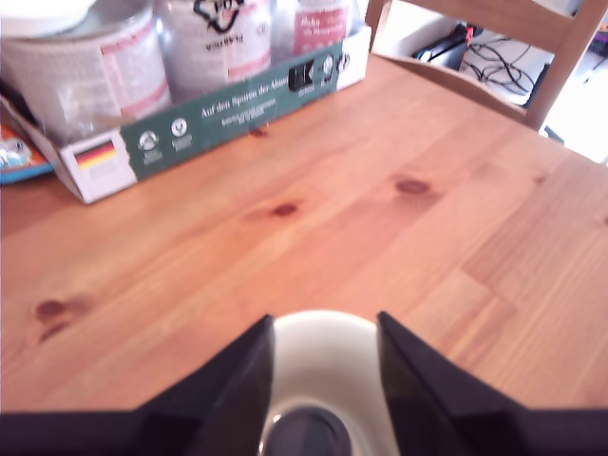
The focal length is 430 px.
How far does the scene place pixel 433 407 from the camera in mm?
84

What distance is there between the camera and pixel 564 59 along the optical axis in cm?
42.5

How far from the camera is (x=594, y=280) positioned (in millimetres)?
303

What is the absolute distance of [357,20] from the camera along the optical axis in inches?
15.67

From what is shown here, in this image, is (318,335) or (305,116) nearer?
(318,335)

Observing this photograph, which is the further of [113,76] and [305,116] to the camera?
[305,116]

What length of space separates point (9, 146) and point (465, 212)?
352 mm

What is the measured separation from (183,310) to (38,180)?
0.173 metres

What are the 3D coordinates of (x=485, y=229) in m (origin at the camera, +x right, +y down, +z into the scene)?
(0.137, 0.002, 0.331)

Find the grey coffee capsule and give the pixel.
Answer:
(303, 433)

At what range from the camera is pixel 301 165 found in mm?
368

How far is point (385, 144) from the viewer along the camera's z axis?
1.302ft

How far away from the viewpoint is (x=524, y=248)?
319mm

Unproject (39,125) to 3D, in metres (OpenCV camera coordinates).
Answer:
(-0.187, -0.070, 0.301)

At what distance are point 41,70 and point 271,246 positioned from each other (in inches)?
7.07

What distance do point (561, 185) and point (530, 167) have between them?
0.098ft

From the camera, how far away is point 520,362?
0.256 metres
